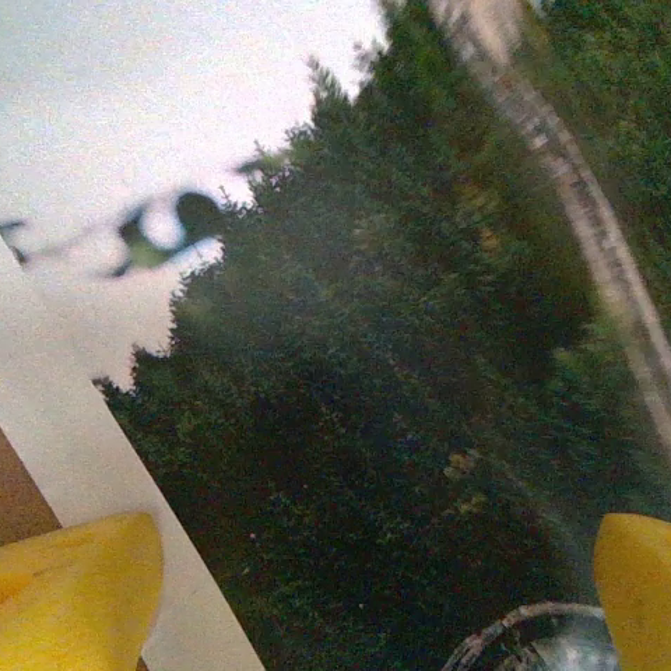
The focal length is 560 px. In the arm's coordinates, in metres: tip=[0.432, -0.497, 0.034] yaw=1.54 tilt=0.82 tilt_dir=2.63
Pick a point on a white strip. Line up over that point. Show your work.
White strip: pixel (4, 338)
Where the gripper would land: (338, 532)
Error right in the picture ~ -0.060 m
Error up in the picture ~ 0.032 m
Picture right, in the arm's axes = (cos(yaw), sin(yaw)) = (cos(1.54), sin(1.54)) = (0.031, 1.000)
Picture up, in the arm's axes = (-sin(yaw), cos(yaw)) = (-1.000, 0.031)
Move = error right * picture right + error up * picture up = -0.060 * (0.031, 1.000) + 0.032 * (-1.000, 0.031) = (-0.034, -0.059) m
Target = tip + move = (0.432, -0.497) + (-0.034, -0.059) = (0.398, -0.556) m
Length of the move = sqrt((-0.034)**2 + (-0.059)**2) = 0.068 m
Lined up before the move (within 0.02 m)? 0.068 >= 0.02, so no
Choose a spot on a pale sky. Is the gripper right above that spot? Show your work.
Pale sky: pixel (83, 108)
Where the gripper would land: (338, 532)
Error right in the picture ~ -0.054 m
Error up in the picture ~ 0.076 m
Picture right, in the arm's axes = (cos(yaw), sin(yaw)) = (cos(1.54), sin(1.54)) = (0.031, 1.000)
Picture up, in the arm's axes = (-sin(yaw), cos(yaw)) = (-1.000, 0.031)
Move = error right * picture right + error up * picture up = -0.054 * (0.031, 1.000) + 0.076 * (-1.000, 0.031) = (-0.078, -0.052) m
Target = tip + move = (0.432, -0.497) + (-0.078, -0.052) = (0.354, -0.549) m
Length of the move = sqrt((-0.078)**2 + (-0.052)**2) = 0.094 m
Lined up (within 0.02 m)? 0.094 >= 0.02, so no
